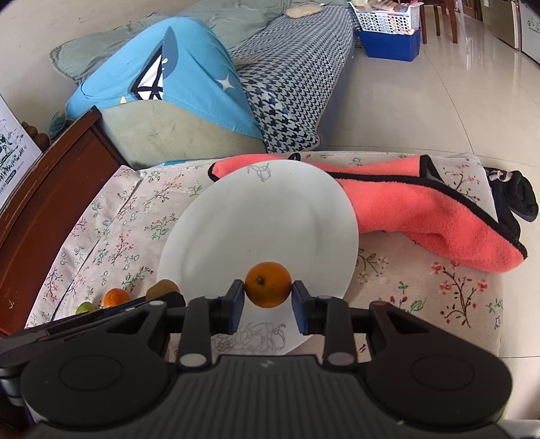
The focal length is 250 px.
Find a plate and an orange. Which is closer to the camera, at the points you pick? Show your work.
Plate: pixel (216, 216), depth ≈ 27.2 cm
Orange: pixel (268, 284), depth ≈ 13.2 cm
Compare the depths: 13.2 < 27.2
Closer: orange
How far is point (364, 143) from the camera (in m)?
0.778
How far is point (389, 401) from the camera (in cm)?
3.9
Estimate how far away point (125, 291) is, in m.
0.269
